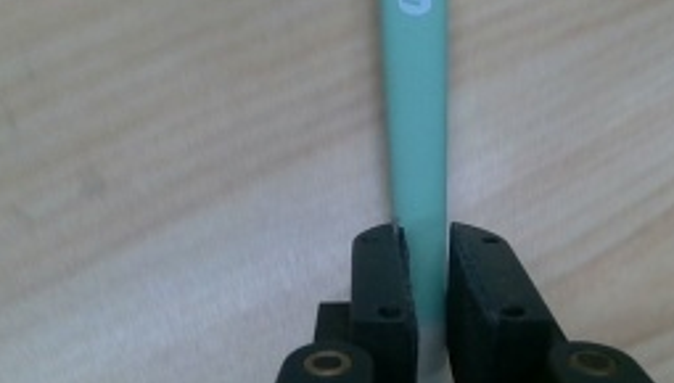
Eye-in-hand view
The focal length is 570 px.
How far is the surface at <606, 59> from me, looking through this camera?
roughly 131 millimeters
The surface at <506, 1> is how far from the camera?
roughly 136 millimeters
Depth reading at the surface at <236, 101>?
roughly 130 millimeters
Where along the depth axis is the surface at <672, 270>, counting from the camera?
roughly 116 millimeters
I want to know how far the surface at <495, 114> is from the camera.
roughly 127 millimeters
Along the viewing direction, how far away is the surface at <80, 43>?
roughly 135 millimeters
Now find how far the surface at <535, 202> is from the surface at <506, 1>.
roughly 49 millimeters
Give me the range from the camera to the surface at <535, 202>.
roughly 121 millimeters
